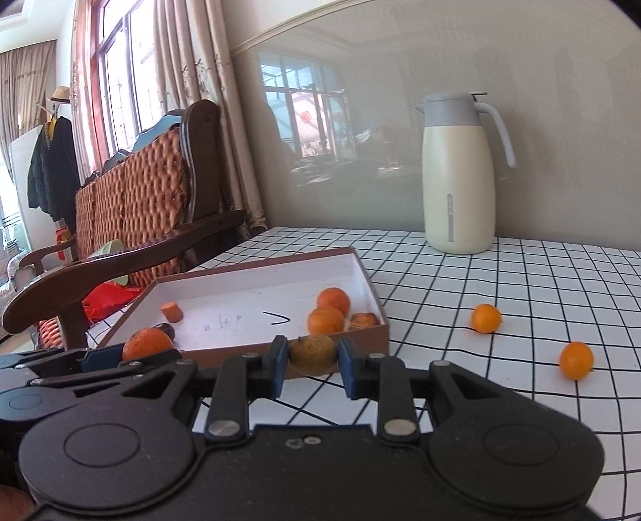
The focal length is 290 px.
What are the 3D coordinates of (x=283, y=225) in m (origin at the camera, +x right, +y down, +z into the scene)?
(-0.085, -0.135, 0.847)

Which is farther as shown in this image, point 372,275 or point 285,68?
point 285,68

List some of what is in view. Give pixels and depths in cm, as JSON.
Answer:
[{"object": "box", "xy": [367, 335], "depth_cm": 25.7}, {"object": "small yellow-brown fruit", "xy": [313, 352], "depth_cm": 13.0}]

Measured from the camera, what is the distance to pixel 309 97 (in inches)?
25.17

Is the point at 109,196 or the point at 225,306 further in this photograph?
the point at 109,196

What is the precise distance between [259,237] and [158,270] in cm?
35.0

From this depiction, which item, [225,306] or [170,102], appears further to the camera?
[170,102]

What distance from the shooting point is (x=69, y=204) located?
1663mm

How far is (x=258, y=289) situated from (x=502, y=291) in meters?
0.356

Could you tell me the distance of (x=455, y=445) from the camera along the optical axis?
4.8 cm

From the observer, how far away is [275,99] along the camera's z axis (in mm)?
689

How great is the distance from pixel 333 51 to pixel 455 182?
0.432 metres

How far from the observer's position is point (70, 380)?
10.6cm

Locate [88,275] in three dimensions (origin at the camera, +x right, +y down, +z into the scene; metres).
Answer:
(-0.433, 0.006, 0.457)

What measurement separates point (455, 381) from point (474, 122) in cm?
45.9

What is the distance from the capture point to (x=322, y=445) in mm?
53

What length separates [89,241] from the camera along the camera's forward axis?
1.344 m

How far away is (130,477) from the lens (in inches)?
1.42
